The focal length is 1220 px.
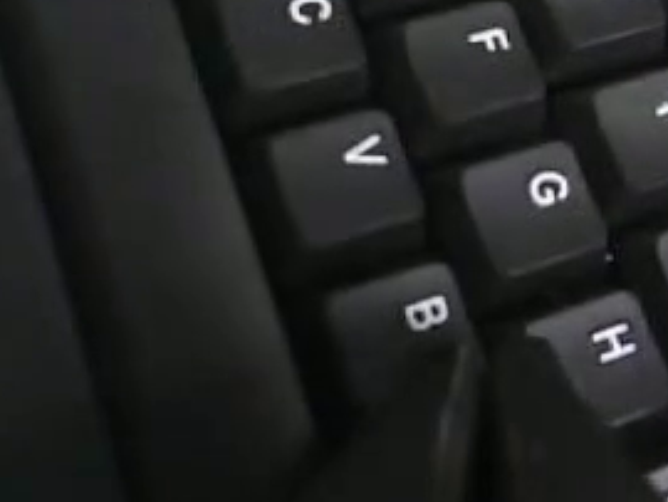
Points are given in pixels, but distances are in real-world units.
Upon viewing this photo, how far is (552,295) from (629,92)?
2.7 cm

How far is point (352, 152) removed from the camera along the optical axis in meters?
0.14

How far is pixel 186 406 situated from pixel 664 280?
5.4cm

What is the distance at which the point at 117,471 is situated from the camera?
12.7 centimetres

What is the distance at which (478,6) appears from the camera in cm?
14.3

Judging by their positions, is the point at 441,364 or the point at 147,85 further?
the point at 147,85

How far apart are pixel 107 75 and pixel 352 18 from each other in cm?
2.9

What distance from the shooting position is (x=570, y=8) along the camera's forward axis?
0.14 m

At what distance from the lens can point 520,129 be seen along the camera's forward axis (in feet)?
0.46

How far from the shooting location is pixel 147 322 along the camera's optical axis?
0.423ft

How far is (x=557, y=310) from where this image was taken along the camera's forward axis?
0.438ft

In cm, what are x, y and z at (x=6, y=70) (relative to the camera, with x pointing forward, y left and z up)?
(13.8, 3.6, 2.0)

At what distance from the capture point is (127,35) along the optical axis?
0.14 meters

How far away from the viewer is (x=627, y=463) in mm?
91

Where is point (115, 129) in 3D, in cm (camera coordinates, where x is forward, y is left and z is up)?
(13.4, 2.3, 1.3)

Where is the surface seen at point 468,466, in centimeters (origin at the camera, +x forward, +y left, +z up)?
(9.7, -1.1, -1.7)

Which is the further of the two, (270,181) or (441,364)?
(270,181)

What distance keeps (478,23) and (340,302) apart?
0.125 feet

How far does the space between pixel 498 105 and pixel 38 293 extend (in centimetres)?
5.4
